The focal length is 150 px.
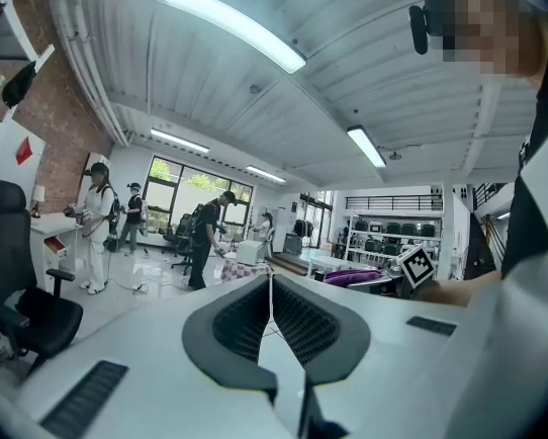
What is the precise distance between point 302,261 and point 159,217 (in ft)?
16.000

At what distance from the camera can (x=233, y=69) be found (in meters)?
1.312

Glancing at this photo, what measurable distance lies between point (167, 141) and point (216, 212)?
3.263 m

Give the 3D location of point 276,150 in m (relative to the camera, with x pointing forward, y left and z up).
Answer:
(3.357, -0.065, 1.621)

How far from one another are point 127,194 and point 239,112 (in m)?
3.968

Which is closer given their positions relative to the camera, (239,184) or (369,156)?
(369,156)

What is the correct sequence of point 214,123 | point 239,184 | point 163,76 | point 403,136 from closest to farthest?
point 163,76 → point 403,136 → point 214,123 → point 239,184

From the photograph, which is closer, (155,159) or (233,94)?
(233,94)

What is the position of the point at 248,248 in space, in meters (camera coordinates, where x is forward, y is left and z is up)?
(2.039, 0.344, -0.391)

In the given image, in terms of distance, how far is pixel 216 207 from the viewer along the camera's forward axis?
2.259m

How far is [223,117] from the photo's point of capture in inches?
92.23

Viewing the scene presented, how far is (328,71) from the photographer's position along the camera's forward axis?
1199 mm

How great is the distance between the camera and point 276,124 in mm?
2396

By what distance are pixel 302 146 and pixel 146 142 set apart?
4.414 metres

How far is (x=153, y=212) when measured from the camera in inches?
158.73

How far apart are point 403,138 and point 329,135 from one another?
4.398 feet

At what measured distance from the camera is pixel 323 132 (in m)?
2.370

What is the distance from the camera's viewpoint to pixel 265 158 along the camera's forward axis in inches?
141.19

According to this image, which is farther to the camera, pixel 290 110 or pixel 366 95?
pixel 290 110

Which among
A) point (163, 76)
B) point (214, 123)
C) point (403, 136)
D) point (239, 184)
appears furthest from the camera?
point (239, 184)

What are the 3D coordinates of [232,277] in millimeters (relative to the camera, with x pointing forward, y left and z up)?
(1921, 541, -767)

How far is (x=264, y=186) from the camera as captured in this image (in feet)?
19.679

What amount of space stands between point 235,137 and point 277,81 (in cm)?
177.4
